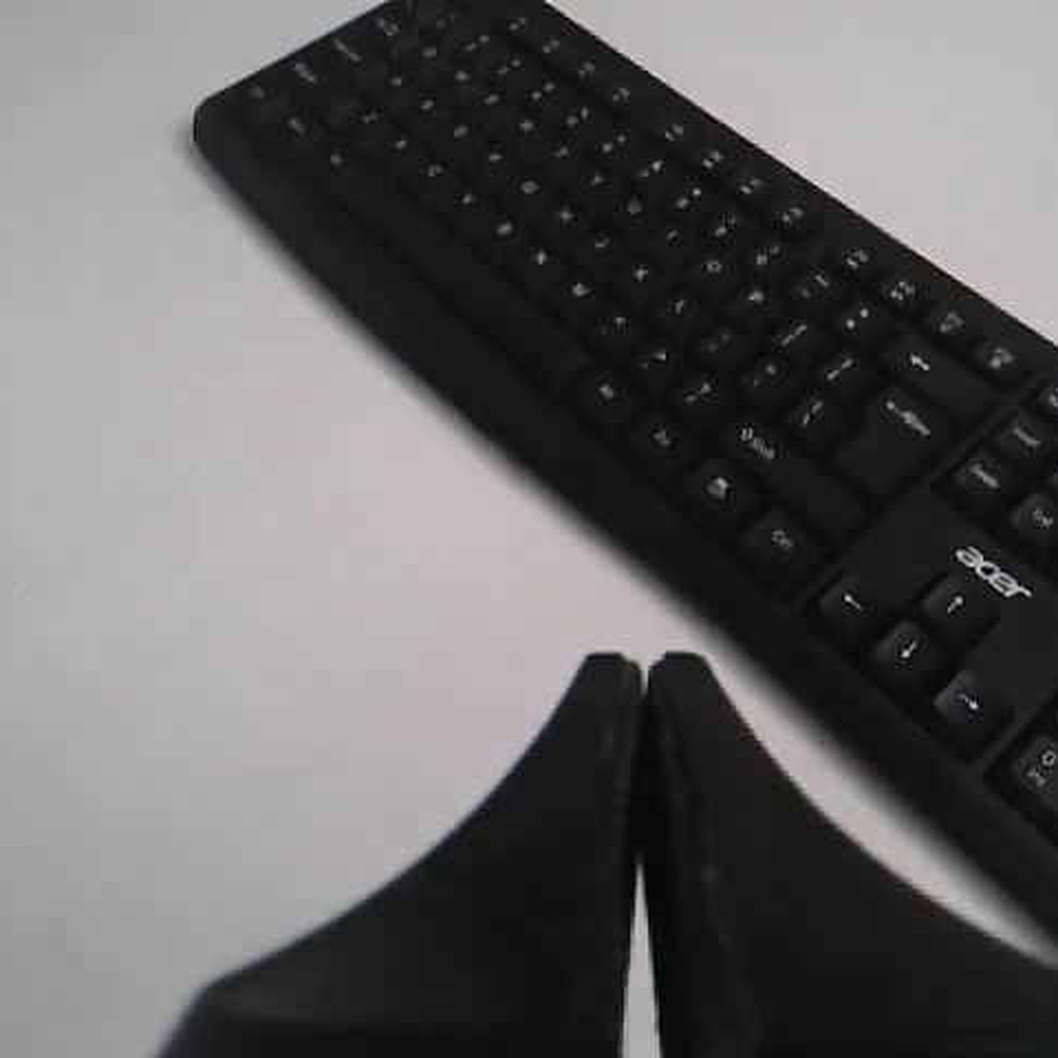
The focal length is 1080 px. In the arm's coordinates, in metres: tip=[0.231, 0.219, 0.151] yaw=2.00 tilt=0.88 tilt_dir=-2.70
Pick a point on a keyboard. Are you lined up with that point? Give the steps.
Keyboard: at (1054, 616)
Going straight down, the gripper lands at: (628, 962)
Gap right in the image ≈ 0.114 m
Gap up in the image ≈ 0.086 m
Image right, in the arm's axes = (cos(yaw), sin(yaw)) = (cos(2.00), sin(2.00)) = (-0.416, 0.909)
Image up, in the arm's axes = (-sin(yaw), cos(yaw)) = (-0.909, -0.416)
Move = gap right × image right + gap up × image up = 0.114 × (-0.416, 0.909) + 0.086 × (-0.909, -0.416) = (-0.126, 0.068) m
Goal = tip + move = (0.231, 0.219) + (-0.126, 0.068) = (0.105, 0.287) m
Distance to move = √((-0.126)² + 0.068²) = 0.143 m
Lined up (within 0.02 m)? 0.143 ≥ 0.02, so no
